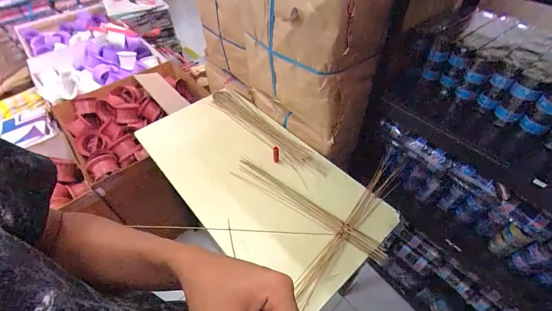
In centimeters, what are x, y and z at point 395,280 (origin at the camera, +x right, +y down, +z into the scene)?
(52.6, 54.9, 119.3)

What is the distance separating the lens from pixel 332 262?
618mm

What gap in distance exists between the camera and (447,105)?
742 mm

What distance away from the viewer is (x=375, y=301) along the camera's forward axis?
4.263 ft

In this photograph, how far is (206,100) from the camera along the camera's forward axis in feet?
3.432

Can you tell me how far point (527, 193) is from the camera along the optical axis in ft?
2.166

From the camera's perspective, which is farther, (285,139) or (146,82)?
(146,82)

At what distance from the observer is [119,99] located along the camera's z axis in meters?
1.345

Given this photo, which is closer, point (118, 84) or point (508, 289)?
point (508, 289)

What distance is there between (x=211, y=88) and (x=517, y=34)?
3.808ft

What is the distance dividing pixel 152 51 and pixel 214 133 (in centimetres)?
112.2

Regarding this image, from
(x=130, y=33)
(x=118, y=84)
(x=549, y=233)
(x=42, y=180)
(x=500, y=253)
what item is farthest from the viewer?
(x=130, y=33)

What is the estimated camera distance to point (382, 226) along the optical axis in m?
0.694

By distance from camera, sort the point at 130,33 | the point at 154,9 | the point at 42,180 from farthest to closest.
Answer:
1. the point at 154,9
2. the point at 130,33
3. the point at 42,180

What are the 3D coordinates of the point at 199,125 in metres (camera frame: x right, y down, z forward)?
(-0.266, -0.106, 0.945)

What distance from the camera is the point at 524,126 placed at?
2.000ft

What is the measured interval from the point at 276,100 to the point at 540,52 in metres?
0.659

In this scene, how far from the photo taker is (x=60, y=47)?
1869 millimetres

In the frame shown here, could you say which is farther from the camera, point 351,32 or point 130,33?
point 130,33

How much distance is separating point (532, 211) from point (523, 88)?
0.309m

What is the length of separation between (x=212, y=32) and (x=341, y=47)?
680mm

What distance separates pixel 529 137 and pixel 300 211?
55.5 centimetres

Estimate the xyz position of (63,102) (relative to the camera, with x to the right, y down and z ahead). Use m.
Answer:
(-1.023, -0.257, 1.303)
